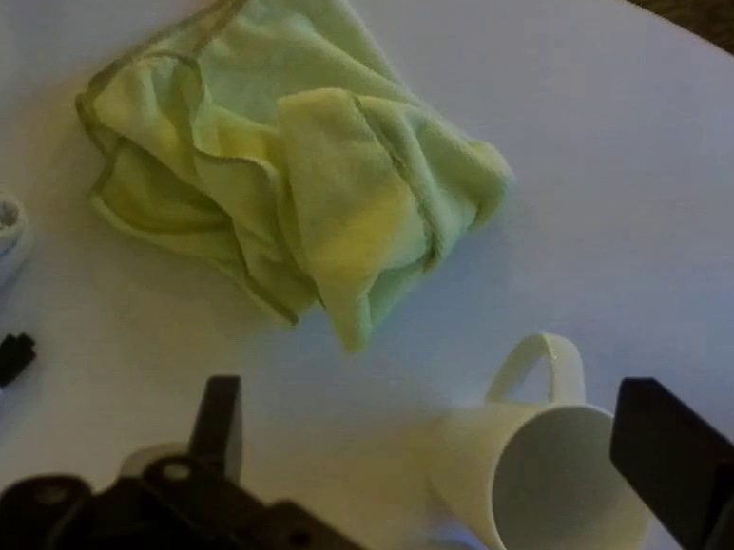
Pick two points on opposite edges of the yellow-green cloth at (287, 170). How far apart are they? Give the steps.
Actual size ≈ 19.9 cm
Endpoints: (156, 37), (405, 291)
Apparent size = √((405 - 156)² + (291 - 37)²) = 356 px
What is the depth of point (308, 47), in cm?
38.9
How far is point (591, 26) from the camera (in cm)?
43.7
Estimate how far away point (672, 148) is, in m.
0.443
